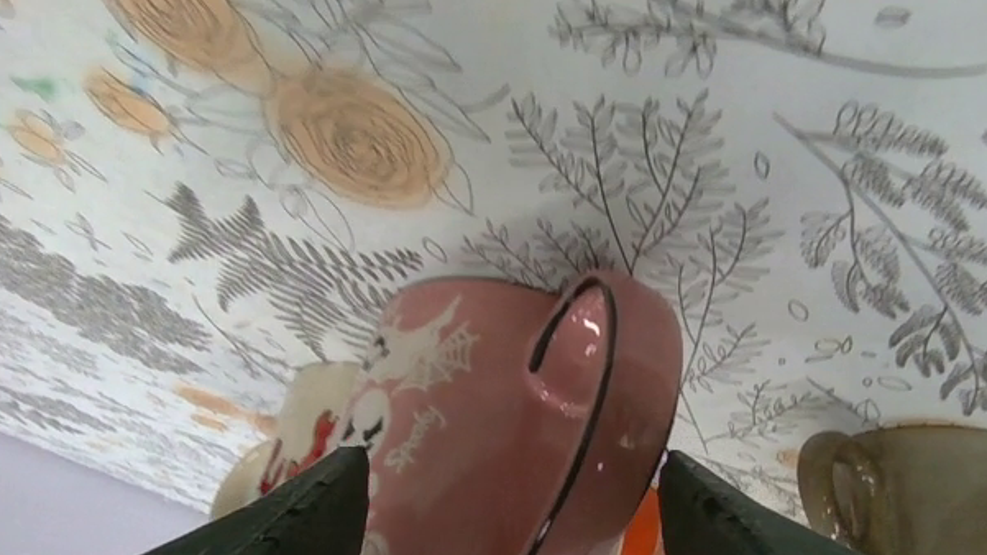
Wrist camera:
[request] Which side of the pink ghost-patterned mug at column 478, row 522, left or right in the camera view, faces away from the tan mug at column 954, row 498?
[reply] left
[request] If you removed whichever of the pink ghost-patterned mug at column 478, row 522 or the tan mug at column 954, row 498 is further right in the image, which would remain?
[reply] the pink ghost-patterned mug
